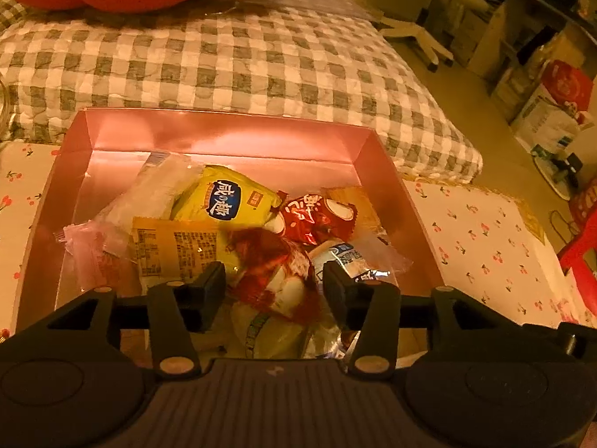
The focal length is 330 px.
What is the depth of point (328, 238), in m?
0.210
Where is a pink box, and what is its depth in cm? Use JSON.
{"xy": [228, 132], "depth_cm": 27.3}
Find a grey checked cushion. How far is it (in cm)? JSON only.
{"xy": [205, 67], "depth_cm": 26.8}
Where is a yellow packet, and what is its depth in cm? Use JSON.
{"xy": [228, 201], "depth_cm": 22.2}
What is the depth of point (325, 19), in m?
0.398
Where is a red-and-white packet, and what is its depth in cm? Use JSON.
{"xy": [321, 216], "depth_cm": 21.5}
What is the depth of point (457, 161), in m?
0.346
